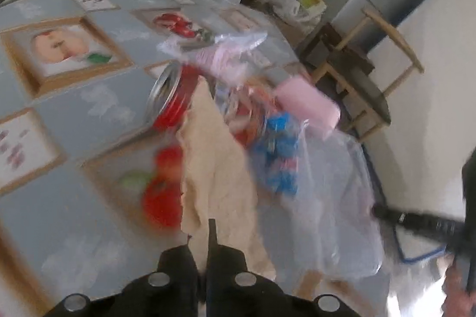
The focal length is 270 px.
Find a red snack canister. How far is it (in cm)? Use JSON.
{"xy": [170, 94], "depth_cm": 19.2}
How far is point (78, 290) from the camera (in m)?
0.146
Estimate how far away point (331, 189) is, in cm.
32.4
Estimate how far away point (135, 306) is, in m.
0.064
